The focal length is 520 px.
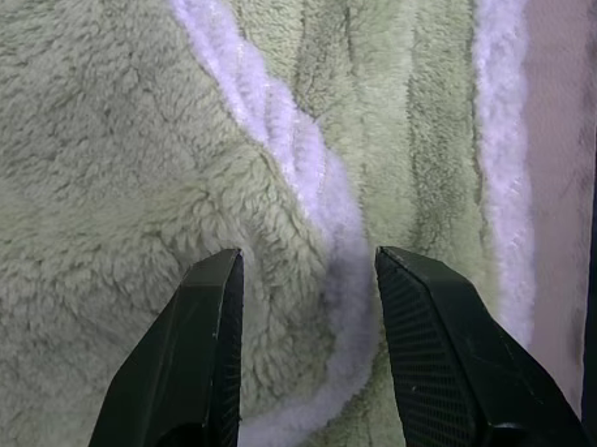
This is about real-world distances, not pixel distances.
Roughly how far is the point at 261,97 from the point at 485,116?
4.5 cm

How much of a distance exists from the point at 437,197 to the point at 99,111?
0.071 meters

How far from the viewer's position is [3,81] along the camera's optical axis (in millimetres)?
101

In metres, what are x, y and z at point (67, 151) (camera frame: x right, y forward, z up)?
(-0.048, 0.103, 0.015)

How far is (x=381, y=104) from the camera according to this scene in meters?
0.104

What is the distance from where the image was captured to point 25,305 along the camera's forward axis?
99 mm

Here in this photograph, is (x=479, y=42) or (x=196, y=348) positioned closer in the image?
(x=196, y=348)

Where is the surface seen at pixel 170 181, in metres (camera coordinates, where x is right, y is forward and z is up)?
(-0.026, 0.102, 0.008)

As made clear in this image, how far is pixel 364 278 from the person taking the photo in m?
0.104

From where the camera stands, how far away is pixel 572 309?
0.105 meters

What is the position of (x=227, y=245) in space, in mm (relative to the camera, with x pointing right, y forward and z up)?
(-14, 100, -4)

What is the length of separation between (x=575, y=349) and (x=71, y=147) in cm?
11.1

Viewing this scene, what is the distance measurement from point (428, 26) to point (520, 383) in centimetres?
7.0

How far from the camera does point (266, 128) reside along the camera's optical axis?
0.102 m

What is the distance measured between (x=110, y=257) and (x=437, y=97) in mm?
72

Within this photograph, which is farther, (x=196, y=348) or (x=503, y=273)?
(x=503, y=273)

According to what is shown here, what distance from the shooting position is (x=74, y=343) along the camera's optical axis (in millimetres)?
99

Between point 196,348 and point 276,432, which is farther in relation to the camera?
point 276,432

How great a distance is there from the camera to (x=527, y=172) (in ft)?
0.330

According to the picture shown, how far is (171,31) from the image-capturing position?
100 millimetres

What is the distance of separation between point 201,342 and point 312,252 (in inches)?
1.44
